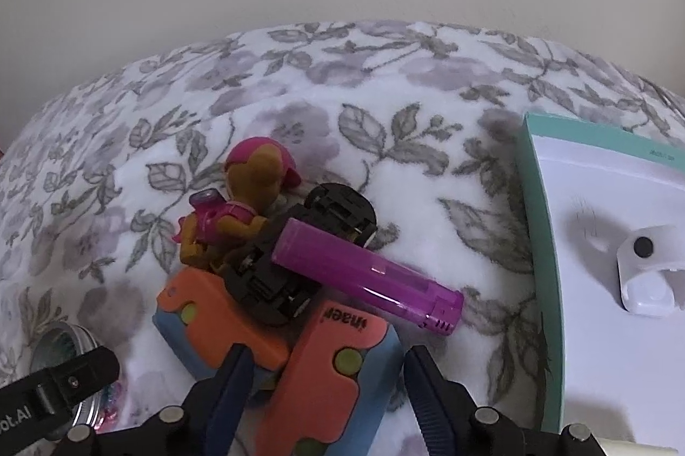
The glossy purple lighter measures 0.019 m across.
Measured from the camera, the orange-and-blue block toy at column 329, row 400 is 0.113 m away.
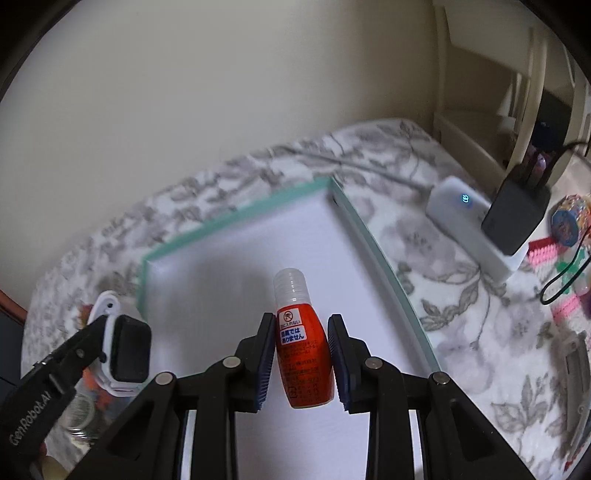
The white cap measures 0.018 m across.
Measured from the camera, the white cap is 0.124 m away.
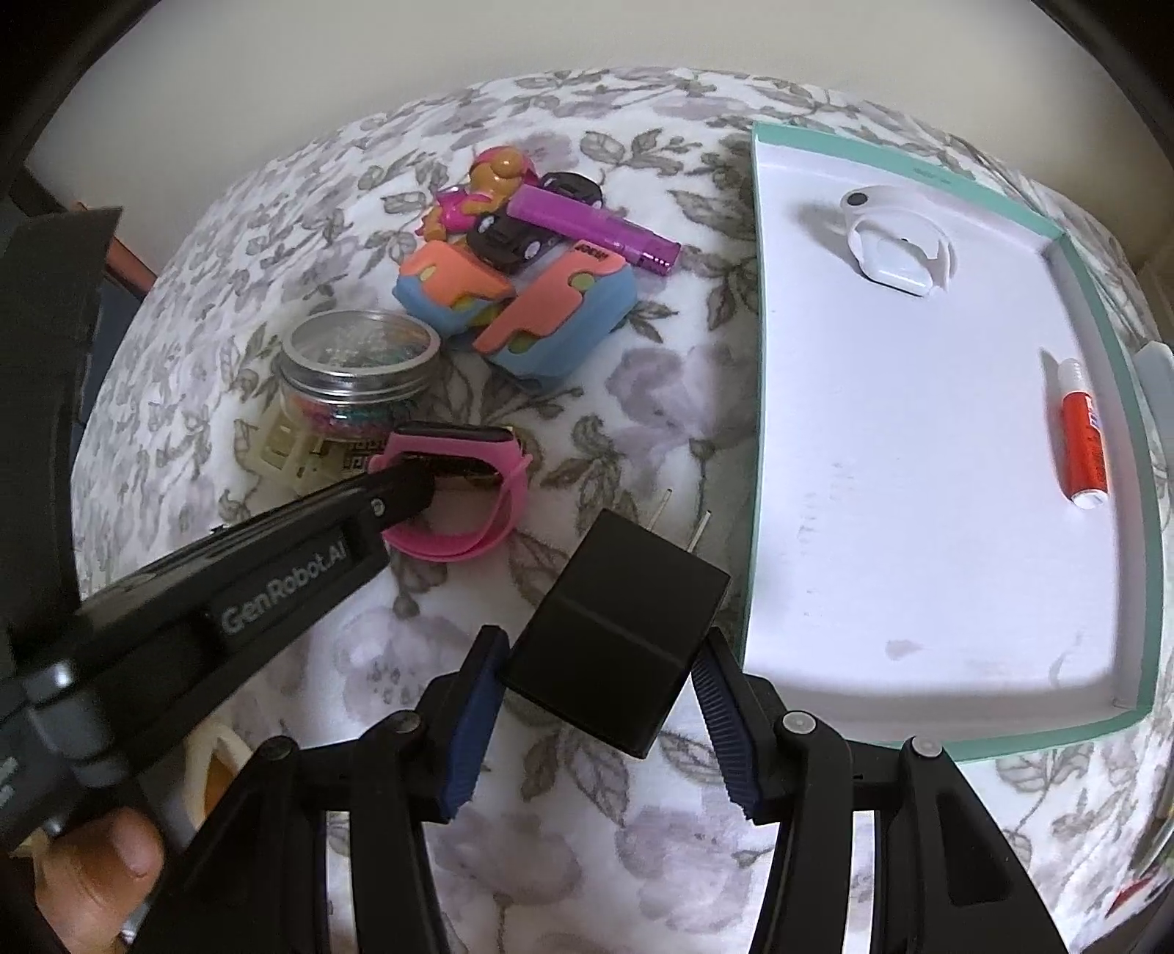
The black charger measures 0.038 m across.
Measured from the camera, the tray is 0.130 m away.
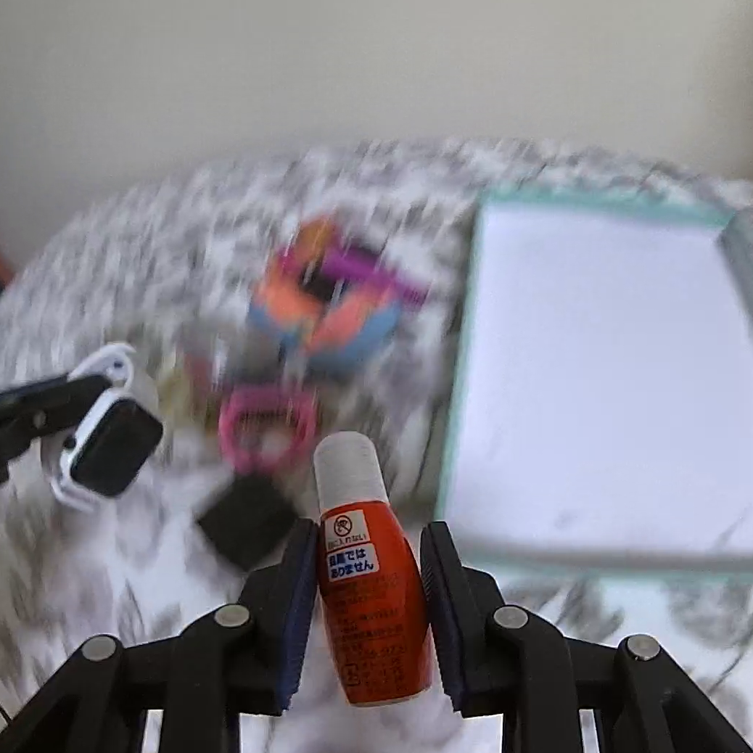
Measured from the camera, the white cap is 0.125 m away.
